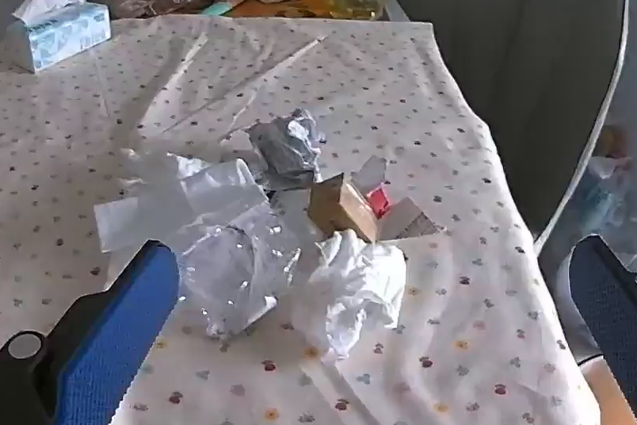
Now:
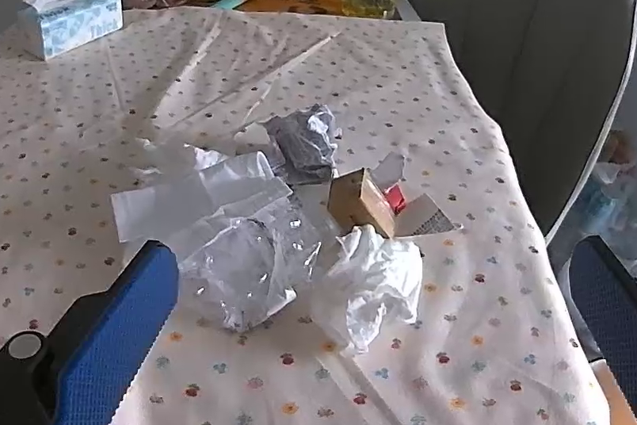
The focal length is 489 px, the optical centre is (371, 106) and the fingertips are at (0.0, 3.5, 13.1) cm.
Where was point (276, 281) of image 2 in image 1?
[256, 288]
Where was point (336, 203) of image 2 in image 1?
[316, 208]
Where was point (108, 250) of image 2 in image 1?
[94, 261]
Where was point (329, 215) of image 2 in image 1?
[310, 220]
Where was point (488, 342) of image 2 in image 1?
[472, 345]
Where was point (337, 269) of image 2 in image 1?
[316, 275]
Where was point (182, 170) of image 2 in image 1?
[165, 180]
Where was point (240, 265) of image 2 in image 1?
[221, 273]
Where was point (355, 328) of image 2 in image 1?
[334, 334]
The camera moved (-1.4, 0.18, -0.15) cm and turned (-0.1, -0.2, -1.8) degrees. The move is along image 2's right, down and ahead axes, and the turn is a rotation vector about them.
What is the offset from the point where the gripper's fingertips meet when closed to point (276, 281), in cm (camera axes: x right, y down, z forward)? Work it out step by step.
Same point in image 1: (256, 288)
Lens distortion: too large to triangulate
Depth ~ 26.4 cm
Right of the camera ~ -5.4 cm
Down from the camera ~ 10.0 cm
Offset = (right, down, depth) - fingertips = (-5.4, 10.0, 26.4) - (0.0, 3.5, 13.1) = (-5.4, 6.5, 13.3) cm
If I closed now, would that point be between the fingertips? no
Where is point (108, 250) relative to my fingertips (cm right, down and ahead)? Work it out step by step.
Same point in image 1: (94, 261)
Lens distortion: too large to triangulate
Depth ~ 29.2 cm
Right of the camera ~ -18.2 cm
Down from the camera ~ 10.0 cm
Offset = (right, down, depth) - fingertips = (-18.2, 10.0, 29.2) - (0.0, 3.5, 13.1) = (-18.2, 6.5, 16.1) cm
If I closed now, would that point be between the fingertips? no
